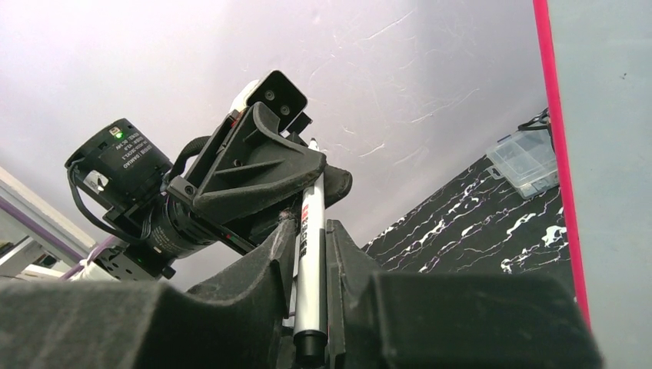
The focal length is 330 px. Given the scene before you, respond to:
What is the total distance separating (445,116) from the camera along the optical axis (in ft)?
2.306

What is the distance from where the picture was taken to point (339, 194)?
16.1 cm

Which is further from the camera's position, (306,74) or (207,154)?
(306,74)

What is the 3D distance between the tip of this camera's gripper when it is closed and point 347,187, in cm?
2.8

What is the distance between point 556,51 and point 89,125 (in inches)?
26.57

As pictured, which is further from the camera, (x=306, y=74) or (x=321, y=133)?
(x=321, y=133)

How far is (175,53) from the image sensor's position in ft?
1.852

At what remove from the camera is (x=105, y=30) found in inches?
21.08

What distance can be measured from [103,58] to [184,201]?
0.510 metres

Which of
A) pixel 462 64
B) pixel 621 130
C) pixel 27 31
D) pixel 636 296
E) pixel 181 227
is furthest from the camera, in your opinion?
pixel 462 64

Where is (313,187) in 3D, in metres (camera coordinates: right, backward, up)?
(-0.006, -0.156, 0.000)

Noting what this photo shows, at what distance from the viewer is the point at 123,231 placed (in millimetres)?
279

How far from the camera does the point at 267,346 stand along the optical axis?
2.76 inches

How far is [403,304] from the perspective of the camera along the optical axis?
32 millimetres

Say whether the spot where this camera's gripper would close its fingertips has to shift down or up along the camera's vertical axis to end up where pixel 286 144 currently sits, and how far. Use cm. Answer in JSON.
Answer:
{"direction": "up", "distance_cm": 4.2}

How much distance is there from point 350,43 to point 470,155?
13.93 inches

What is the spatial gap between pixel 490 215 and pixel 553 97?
17.55 inches

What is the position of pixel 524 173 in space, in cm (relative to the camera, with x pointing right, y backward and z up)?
(32.5, -54.2, 2.4)

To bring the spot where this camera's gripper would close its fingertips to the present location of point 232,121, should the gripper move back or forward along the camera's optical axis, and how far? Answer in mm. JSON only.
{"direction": "forward", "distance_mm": 96}

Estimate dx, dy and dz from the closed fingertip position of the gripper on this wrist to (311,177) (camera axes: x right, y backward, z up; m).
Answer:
(0.001, -0.004, 0.022)

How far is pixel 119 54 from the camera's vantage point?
1.804 ft

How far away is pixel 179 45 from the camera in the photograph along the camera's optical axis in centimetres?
56.2

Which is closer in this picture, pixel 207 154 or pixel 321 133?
pixel 207 154

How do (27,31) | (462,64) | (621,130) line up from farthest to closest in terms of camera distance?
1. (462,64)
2. (27,31)
3. (621,130)

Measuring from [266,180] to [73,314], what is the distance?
0.150m

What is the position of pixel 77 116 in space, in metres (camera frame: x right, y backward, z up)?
(-0.429, -0.567, 0.123)

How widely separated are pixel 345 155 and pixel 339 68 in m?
0.170
